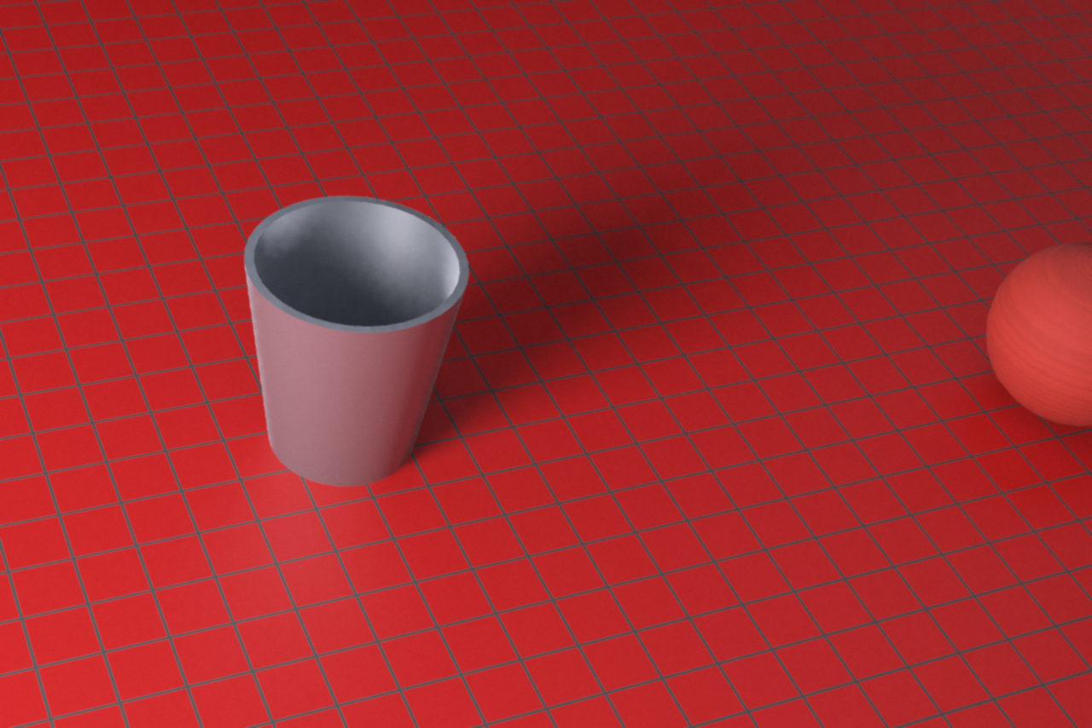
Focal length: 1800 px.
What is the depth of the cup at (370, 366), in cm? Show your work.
Physical size: about 9.5 cm
Endpoints: (347, 196), (385, 477)
Size in the image = sqrt((385 - 347)^2 + (477 - 196)^2) = 284 px
Distance = focal length * physical size / size in the image = 1800 * 9.5 / 284 = 60.2 cm
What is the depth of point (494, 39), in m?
0.839
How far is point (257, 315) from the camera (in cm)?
56.5
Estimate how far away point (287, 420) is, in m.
0.586
